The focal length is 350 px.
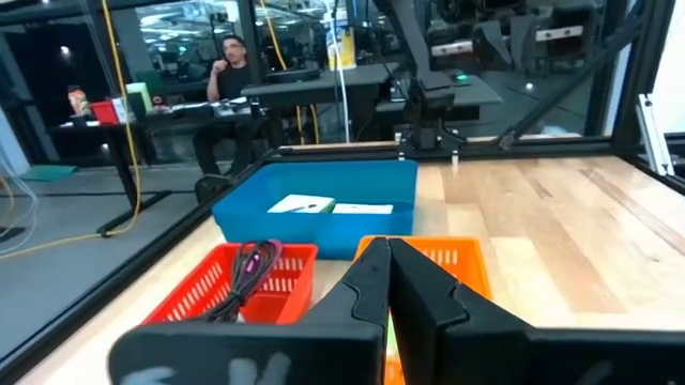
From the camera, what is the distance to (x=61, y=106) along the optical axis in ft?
12.00

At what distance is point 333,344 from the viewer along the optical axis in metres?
0.04

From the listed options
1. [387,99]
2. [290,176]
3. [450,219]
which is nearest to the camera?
[450,219]

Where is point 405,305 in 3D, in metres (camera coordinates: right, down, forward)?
(0.014, 0.026, 0.082)

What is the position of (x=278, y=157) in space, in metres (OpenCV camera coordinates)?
(-0.155, -0.089, 0.803)

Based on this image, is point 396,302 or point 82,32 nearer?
point 396,302

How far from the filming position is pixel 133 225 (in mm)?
2597

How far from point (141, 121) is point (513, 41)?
2.29 m

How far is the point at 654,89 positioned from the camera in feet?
1.95

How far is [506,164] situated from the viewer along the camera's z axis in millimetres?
670

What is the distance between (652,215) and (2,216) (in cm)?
429.8

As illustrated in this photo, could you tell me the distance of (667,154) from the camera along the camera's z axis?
561 mm

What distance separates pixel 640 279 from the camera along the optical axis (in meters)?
0.34

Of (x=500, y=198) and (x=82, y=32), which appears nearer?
(x=500, y=198)

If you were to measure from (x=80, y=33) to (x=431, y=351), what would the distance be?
449.2 cm

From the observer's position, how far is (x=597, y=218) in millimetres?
452

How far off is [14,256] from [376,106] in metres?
2.75

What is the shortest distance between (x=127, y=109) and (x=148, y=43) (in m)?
1.66

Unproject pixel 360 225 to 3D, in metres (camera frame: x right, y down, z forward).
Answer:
(0.016, 0.033, 0.390)

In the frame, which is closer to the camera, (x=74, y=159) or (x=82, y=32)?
(x=82, y=32)

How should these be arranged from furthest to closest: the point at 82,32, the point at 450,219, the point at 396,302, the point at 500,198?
1. the point at 82,32
2. the point at 500,198
3. the point at 450,219
4. the point at 396,302

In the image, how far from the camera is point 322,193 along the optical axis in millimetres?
579

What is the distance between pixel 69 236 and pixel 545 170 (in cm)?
306.1
